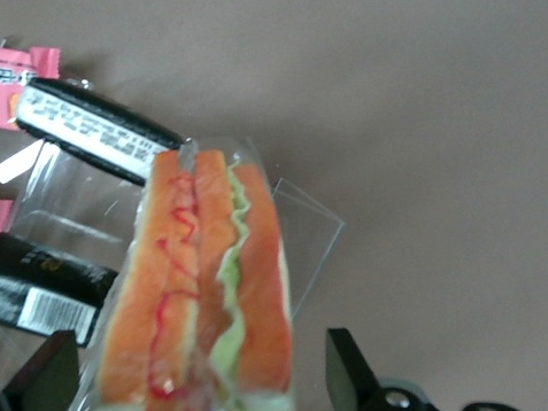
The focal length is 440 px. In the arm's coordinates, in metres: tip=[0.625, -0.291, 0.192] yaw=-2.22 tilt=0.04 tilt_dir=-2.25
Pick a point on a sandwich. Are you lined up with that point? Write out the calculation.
Sandwich: at (201, 309)
Where the gripper would land: (205, 335)
Offset right in the image ≈ 0.000 m
Offset up in the image ≈ 0.023 m
Image right, in the arm's axes = (cos(yaw), sin(yaw)) = (cos(-2.22), sin(-2.22)) = (-0.605, -0.797)
Image up, in the arm's axes = (-sin(yaw), cos(yaw)) = (0.797, -0.605)
Move = offset right * image right + offset up * image up = 0.000 * (-0.605, -0.797) + 0.023 * (0.797, -0.605) = (0.018, -0.014) m
New position = tip + move = (0.625, -0.291) + (0.018, -0.014) = (0.643, -0.305) m
Distance to move = sqrt(0.018^2 + (-0.014)^2) = 0.023 m
Lined up (within 0.02 m)? 0.023 >= 0.02, so no
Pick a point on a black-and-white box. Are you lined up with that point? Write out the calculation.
Black-and-white box: at (98, 131)
Where the gripper would land: (205, 335)
Offset right in the image ≈ -0.048 m
Offset up in the image ≈ 0.072 m
Image right, in the arm's axes = (cos(yaw), sin(yaw)) = (cos(-2.22), sin(-2.22)) = (-0.605, -0.797)
Image up, in the arm's axes = (-sin(yaw), cos(yaw)) = (0.797, -0.605)
Move = offset right * image right + offset up * image up = -0.048 * (-0.605, -0.797) + 0.072 * (0.797, -0.605) = (0.086, -0.005) m
New position = tip + move = (0.625, -0.291) + (0.086, -0.005) = (0.711, -0.296) m
Distance to move = sqrt(0.086^2 + (-0.005)^2) = 0.086 m
Lined up (within 0.02 m)? 0.086 >= 0.02, so no
